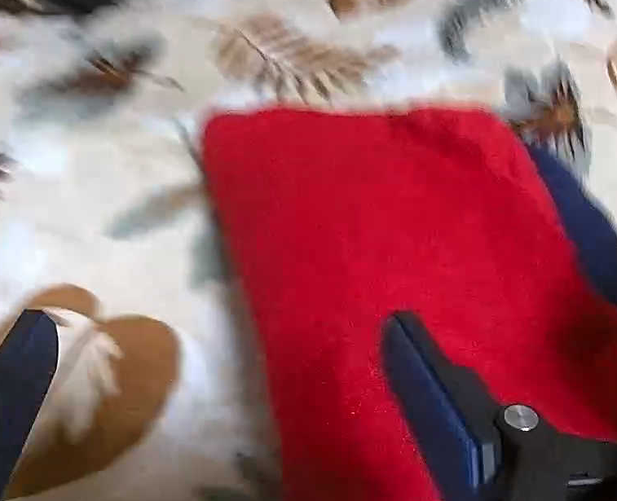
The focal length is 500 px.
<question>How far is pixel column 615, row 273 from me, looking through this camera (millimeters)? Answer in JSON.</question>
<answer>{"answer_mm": 214}</answer>
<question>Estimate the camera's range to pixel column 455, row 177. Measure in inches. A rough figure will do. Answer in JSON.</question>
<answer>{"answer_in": 10}</answer>
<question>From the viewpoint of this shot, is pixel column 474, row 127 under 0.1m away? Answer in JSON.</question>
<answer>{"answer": false}</answer>
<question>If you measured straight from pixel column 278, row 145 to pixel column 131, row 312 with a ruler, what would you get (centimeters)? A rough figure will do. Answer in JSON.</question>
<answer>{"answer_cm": 13}</answer>
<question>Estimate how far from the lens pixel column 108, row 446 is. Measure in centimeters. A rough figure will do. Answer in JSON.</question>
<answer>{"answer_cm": 22}</answer>
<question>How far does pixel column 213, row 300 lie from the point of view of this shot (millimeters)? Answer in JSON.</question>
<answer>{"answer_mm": 276}</answer>
